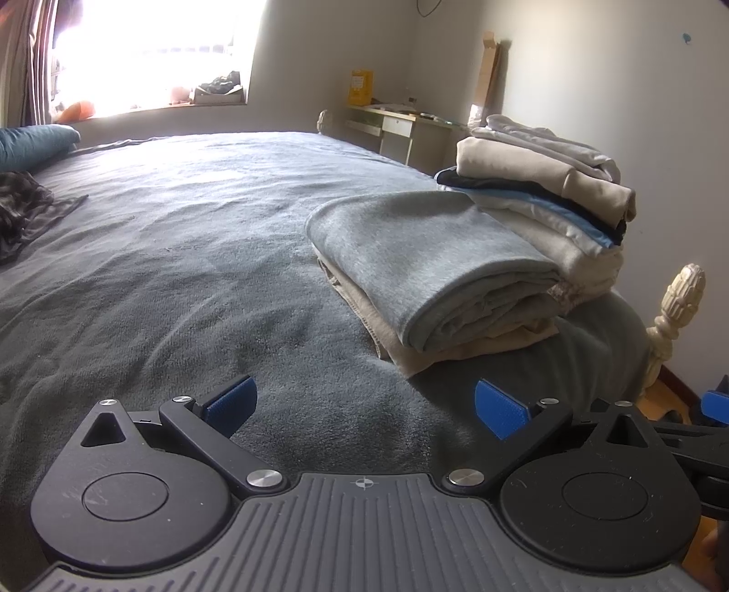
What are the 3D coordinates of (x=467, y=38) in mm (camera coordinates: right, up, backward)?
(668, 1719, -1676)

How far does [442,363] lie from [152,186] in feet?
2.326

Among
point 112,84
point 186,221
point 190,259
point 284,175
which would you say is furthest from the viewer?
point 112,84

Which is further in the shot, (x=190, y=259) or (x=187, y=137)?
(x=187, y=137)

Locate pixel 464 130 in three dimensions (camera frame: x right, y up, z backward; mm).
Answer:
(590, 1026, -1813)

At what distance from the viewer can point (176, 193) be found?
606 millimetres

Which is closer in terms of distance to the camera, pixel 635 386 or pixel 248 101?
pixel 635 386

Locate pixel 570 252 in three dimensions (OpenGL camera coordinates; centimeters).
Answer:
(26.0, 6.2, -37.8)

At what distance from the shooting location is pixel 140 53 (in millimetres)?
1666

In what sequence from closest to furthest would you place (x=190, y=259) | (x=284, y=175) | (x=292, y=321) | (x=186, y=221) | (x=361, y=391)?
(x=361, y=391) → (x=292, y=321) → (x=190, y=259) → (x=186, y=221) → (x=284, y=175)

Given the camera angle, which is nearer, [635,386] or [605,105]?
[635,386]

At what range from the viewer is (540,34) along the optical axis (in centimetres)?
127.4

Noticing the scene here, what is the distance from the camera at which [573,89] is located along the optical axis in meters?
1.254

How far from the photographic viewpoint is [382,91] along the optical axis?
7.104ft

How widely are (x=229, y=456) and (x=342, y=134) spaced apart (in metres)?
2.410

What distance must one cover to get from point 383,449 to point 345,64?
97.37 inches

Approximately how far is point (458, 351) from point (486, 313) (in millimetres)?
44

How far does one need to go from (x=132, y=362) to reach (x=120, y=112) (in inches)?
88.24

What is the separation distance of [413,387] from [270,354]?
0.411 feet

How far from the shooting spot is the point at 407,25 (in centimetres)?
195.1

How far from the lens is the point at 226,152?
952mm

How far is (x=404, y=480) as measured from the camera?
0.206 ft

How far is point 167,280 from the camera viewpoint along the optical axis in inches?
13.67
